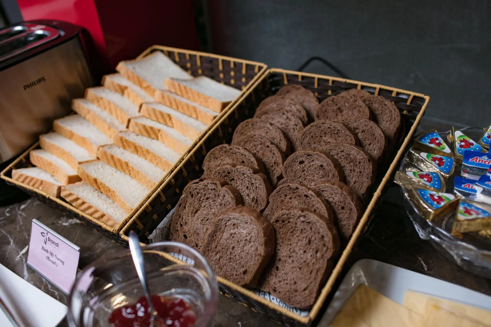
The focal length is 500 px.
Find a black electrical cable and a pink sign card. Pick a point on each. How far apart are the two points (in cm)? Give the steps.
Black electrical cable: at (325, 63), depth ≈ 80.8 cm
Pink sign card: at (53, 256), depth ≈ 57.8 cm
Difference across the image ≈ 44.7 cm
Depth difference = 80.8 − 57.8 = 23.0 cm
Distance = √(difference across the image² + depth difference²) = √(44.7² + 23.0²) = 50.3 cm
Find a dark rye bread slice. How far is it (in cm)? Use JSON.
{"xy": [300, 257], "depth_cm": 50.4}
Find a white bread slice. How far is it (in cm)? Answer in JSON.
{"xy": [203, 91], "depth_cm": 78.3}
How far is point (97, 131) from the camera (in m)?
0.755
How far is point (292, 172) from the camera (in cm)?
58.5
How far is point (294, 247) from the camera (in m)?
0.509
